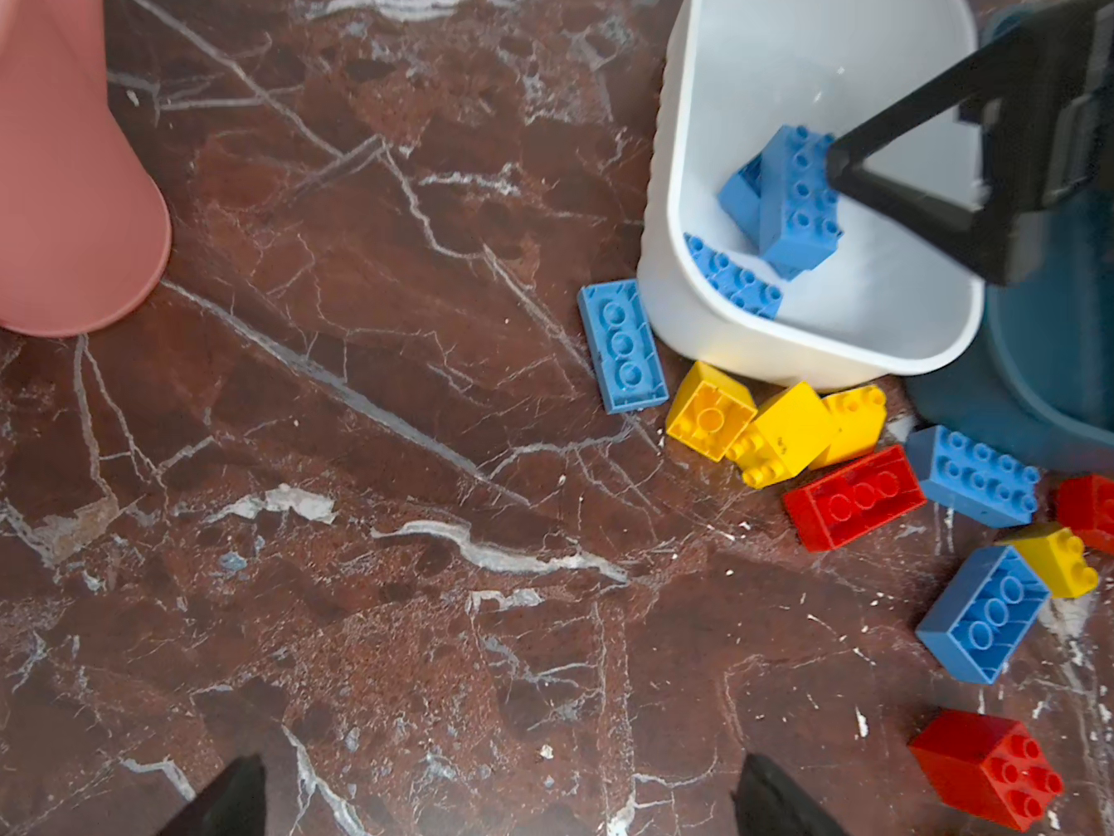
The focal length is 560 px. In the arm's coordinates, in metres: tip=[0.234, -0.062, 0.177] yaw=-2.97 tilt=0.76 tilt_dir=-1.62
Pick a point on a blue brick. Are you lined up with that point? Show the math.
Blue brick: at (975, 625)
Where the gripper would land, going straight down: (424, 692)
Offset right in the image ≈ 0.281 m
Offset up in the image ≈ 0.025 m
Image right, in the arm's axes = (cos(yaw), sin(yaw)) = (cos(-2.97), sin(-2.97)) = (-0.985, -0.171)
Image up, in the arm's axes = (-sin(yaw), cos(yaw)) = (0.171, -0.985)
Move = offset right × image right + offset up × image up = 0.281 × (-0.985, -0.171) + 0.025 × (0.171, -0.985) = (-0.273, -0.073) m
Target = tip + move = (0.234, -0.062) + (-0.273, -0.073) = (-0.039, -0.135) m
Distance to move = √((-0.273)² + (-0.073)²) = 0.283 m
Lined up (within 0.02 m)? 0.283 ≥ 0.02, so no
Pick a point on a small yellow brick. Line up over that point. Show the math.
Small yellow brick: at (853, 407)
Where the gripper would land, going straight down: (424, 692)
Offset right in the image ≈ 0.213 m
Offset up in the image ≈ 0.128 m
Image right, in the arm's axes = (cos(yaw), sin(yaw)) = (cos(-2.97), sin(-2.97)) = (-0.985, -0.171)
Image up, in the arm's axes = (-sin(yaw), cos(yaw)) = (0.171, -0.985)
Move = offset right × image right + offset up × image up = 0.213 × (-0.985, -0.171) + 0.128 × (0.171, -0.985) = (-0.188, -0.163) m
Target = tip + move = (0.234, -0.062) + (-0.188, -0.163) = (0.046, -0.225) m
Distance to move = √((-0.188)² + (-0.163)²) = 0.249 m
Lined up before the move (within 0.02 m)? 0.249 ≥ 0.02, so no
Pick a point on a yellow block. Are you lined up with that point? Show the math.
Yellow block: at (710, 414)
Where the gripper would land, going straight down: (424, 692)
Offset right in the image ≈ 0.139 m
Offset up in the image ≈ 0.124 m
Image right, in the arm's axes = (cos(yaw), sin(yaw)) = (cos(-2.97), sin(-2.97)) = (-0.985, -0.171)
Image up, in the arm's axes = (-sin(yaw), cos(yaw)) = (0.171, -0.985)
Move = offset right × image right + offset up × image up = 0.139 × (-0.985, -0.171) + 0.124 × (0.171, -0.985) = (-0.116, -0.146) m
Target = tip + move = (0.234, -0.062) + (-0.116, -0.146) = (0.118, -0.208) m
Distance to move = √((-0.116)² + (-0.146)²) = 0.186 m
Lined up (within 0.02 m)? 0.186 ≥ 0.02, so no
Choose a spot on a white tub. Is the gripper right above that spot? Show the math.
White tub: at (798, 51)
Where the gripper would land, going straight down: (424, 692)
Offset right in the image ≈ 0.229 m
Offset up in the image ≈ 0.363 m
Image right, in the arm's axes = (cos(yaw), sin(yaw)) = (cos(-2.97), sin(-2.97)) = (-0.985, -0.171)
Image up, in the arm's axes = (-sin(yaw), cos(yaw)) = (0.171, -0.985)
Move = offset right × image right + offset up × image up = 0.229 × (-0.985, -0.171) + 0.363 × (0.171, -0.985) = (-0.163, -0.397) m
Target = tip + move = (0.234, -0.062) + (-0.163, -0.397) = (0.071, -0.459) m
Distance to move = √((-0.163)² + (-0.397)²) = 0.429 m
Lined up (within 0.02 m)? 0.429 ≥ 0.02, so no
